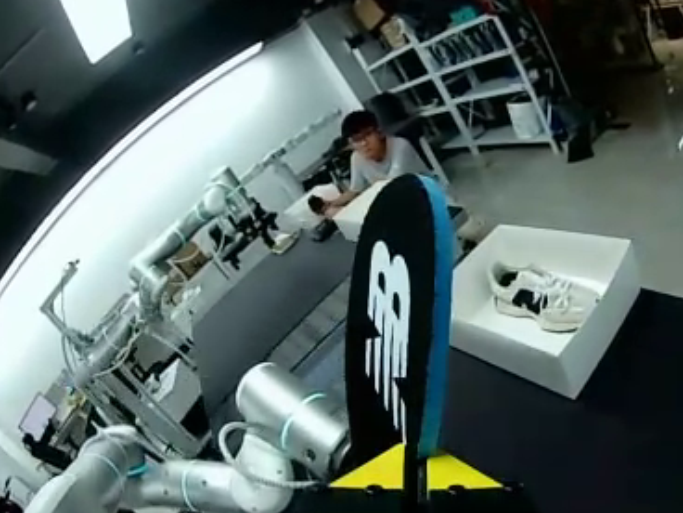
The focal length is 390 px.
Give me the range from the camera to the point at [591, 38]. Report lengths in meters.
4.048 meters
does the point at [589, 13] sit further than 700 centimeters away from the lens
no
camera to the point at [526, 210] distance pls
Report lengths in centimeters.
268.5 centimeters
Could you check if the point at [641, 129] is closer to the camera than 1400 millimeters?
no
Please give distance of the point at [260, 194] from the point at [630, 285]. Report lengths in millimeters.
4138 millimeters
